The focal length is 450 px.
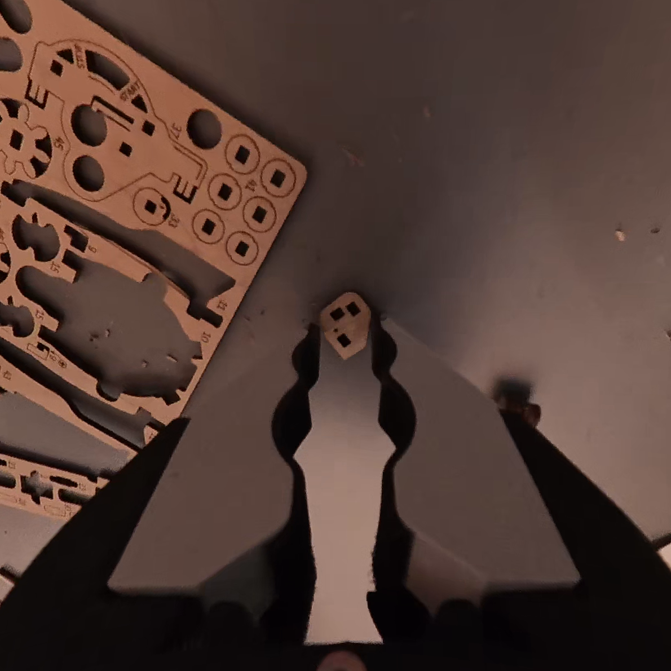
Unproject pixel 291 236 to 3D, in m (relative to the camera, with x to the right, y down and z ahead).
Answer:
(-0.014, -0.031, 0.149)

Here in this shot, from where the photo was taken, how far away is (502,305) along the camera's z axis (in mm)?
147

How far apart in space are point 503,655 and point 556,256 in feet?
0.390

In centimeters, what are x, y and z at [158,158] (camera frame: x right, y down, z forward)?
(-5.3, -5.2, 14.2)

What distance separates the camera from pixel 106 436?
18.0cm

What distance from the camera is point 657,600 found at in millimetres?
58

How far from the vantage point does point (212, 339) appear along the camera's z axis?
158 millimetres

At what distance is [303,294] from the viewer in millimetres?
155

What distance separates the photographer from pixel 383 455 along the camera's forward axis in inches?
6.79

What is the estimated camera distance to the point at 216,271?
155 mm

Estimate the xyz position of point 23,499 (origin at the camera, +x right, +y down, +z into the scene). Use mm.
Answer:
(-137, 73, 201)

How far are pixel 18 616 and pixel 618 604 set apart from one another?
0.080 meters

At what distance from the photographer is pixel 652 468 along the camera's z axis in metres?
0.159

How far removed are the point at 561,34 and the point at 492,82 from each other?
0.063 feet

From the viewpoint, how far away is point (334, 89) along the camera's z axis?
0.133 meters
